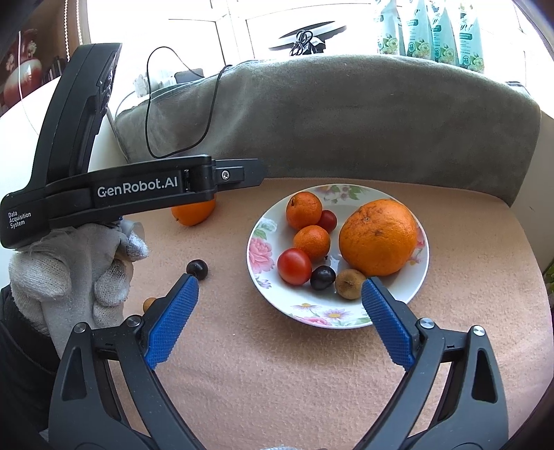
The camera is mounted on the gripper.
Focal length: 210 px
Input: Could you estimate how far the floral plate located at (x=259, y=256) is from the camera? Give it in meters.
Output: 0.205m
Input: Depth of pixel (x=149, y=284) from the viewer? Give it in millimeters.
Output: 230mm
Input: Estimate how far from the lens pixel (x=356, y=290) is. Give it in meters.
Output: 0.158m
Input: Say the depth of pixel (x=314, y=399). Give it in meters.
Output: 0.113m
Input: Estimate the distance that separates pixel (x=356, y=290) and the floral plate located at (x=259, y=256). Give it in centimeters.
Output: 9.6cm
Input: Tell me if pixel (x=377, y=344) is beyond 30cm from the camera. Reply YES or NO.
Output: NO
